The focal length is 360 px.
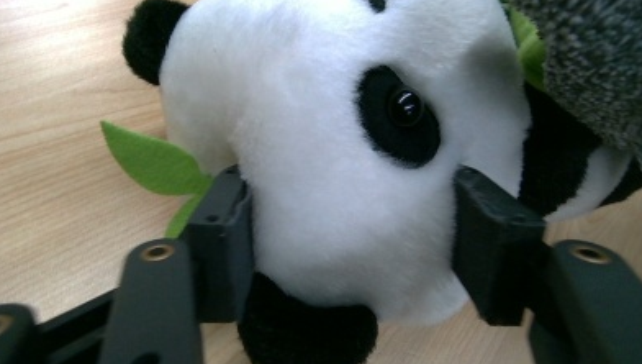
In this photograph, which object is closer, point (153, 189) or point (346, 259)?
point (346, 259)

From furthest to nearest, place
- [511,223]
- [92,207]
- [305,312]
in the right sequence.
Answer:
1. [92,207]
2. [305,312]
3. [511,223]

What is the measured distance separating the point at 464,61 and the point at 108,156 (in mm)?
142

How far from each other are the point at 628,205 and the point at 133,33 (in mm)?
331

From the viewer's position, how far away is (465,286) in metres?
0.084

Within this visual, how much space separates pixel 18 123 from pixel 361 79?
145mm

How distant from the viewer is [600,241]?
23.5 cm

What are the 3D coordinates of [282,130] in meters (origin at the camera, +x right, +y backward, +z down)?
(-0.010, -0.093, -0.013)

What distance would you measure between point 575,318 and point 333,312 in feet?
0.189

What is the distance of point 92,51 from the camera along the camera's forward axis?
174 millimetres

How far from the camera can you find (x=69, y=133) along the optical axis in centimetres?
14.9

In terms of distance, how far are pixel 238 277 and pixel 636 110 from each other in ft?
0.324

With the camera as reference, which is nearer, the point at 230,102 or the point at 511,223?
the point at 511,223

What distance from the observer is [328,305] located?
0.320 ft

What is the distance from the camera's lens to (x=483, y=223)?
0.074m

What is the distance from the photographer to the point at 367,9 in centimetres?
9.5

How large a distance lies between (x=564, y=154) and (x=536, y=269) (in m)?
0.059

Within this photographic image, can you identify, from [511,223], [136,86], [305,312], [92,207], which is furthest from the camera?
[136,86]

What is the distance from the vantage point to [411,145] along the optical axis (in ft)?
0.294

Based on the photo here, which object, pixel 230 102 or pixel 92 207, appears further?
pixel 92 207

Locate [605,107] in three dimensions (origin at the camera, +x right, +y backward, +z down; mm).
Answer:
(69, -87, -18)

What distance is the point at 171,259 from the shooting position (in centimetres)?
6.7

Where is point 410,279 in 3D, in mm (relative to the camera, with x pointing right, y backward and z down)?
(23, -92, 25)
